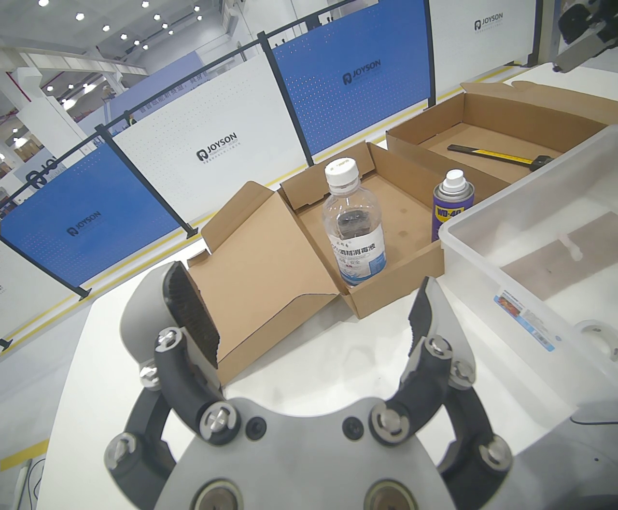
<question>How much distance separates the camera from pixel (x=156, y=75)? In metres, please. Number only.</question>
<answer>2.33</answer>
<question>How far does pixel (x=77, y=154) lie from the point of view of this shot? In metres, please. Number only.</question>
<answer>1.90</answer>
<question>What's the z-distance of pixel (x=80, y=129) from the camera? In metres, please. Number only.</question>
<answer>2.33</answer>
<question>I wonder if pixel (x=87, y=148) is further away from the camera than pixel (x=516, y=48). True or false?</question>
<answer>false</answer>
<question>Pixel (x=180, y=218) is how far from the camera? In metres, please. Number only.</question>
<answer>2.42</answer>
<question>Please report the distance between the lens and pixel (x=445, y=57). In metres, please. Number only.</question>
<answer>2.15</answer>
